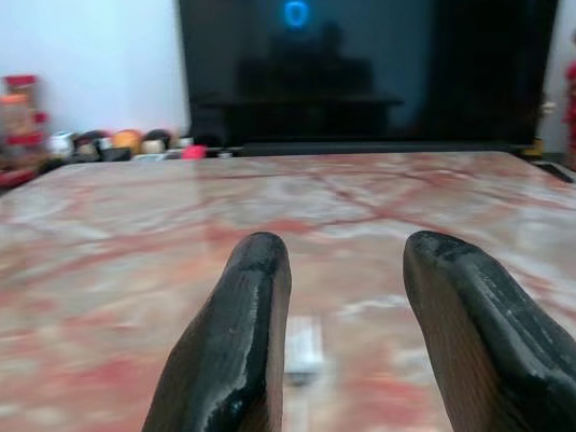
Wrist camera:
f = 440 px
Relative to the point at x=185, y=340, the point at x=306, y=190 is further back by 59.0 cm.
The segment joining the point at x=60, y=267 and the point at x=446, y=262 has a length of 45.3 cm.
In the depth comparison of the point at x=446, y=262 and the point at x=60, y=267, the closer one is the point at x=446, y=262.
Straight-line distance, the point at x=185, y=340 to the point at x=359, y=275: 34.8 cm.
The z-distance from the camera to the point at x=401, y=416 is 24.7 cm.
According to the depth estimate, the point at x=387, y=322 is 33.1 cm from the camera.
